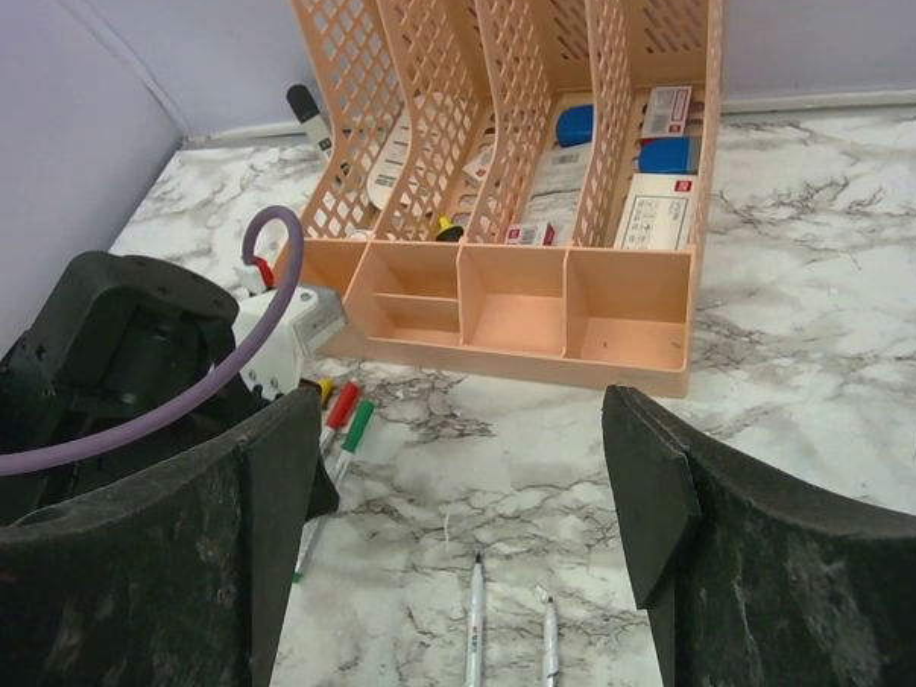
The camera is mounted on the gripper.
left or right the green cap at (366, 406) = left
Euclidean distance to the pen at (474, 648) from fingertips = 289 mm
